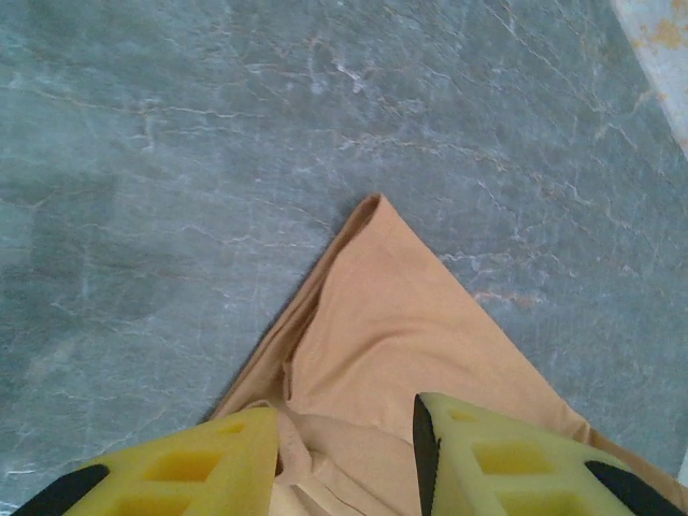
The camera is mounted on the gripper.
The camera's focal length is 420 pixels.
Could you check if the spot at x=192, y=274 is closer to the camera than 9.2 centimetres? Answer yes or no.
No.
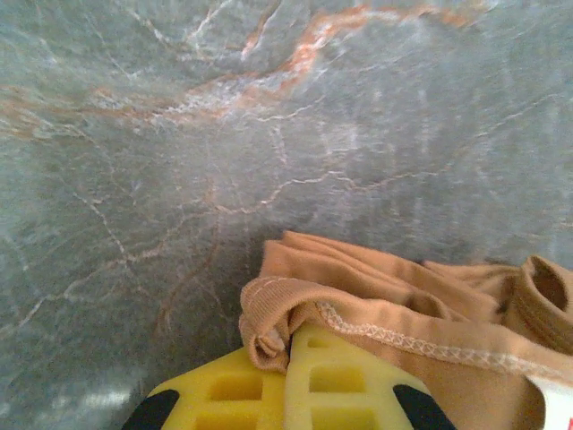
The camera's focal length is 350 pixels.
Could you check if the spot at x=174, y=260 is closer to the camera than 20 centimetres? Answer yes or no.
Yes.
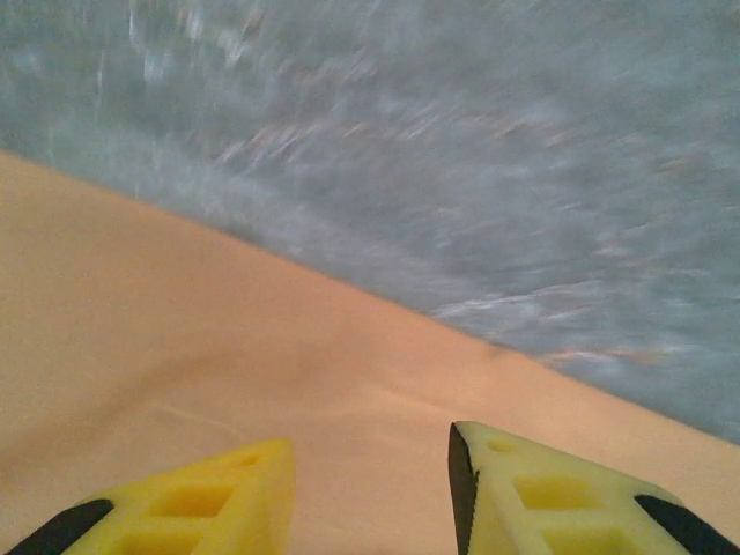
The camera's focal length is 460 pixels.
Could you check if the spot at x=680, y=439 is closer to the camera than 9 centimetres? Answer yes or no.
No.
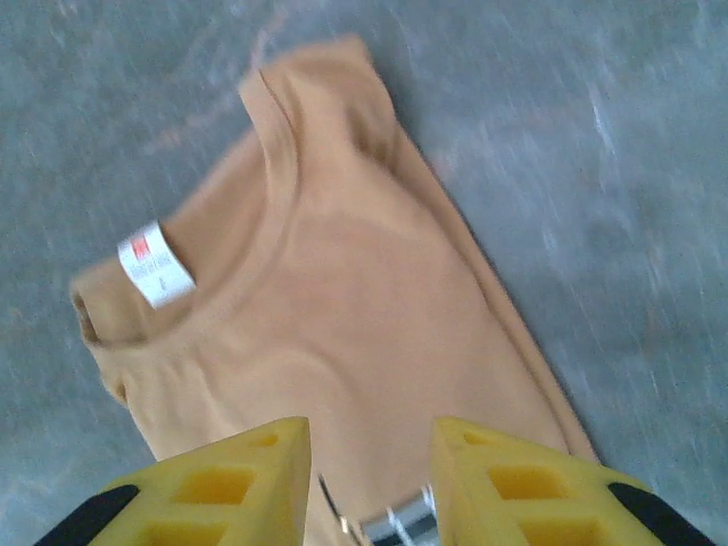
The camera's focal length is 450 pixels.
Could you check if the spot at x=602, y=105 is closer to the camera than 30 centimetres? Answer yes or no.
Yes.
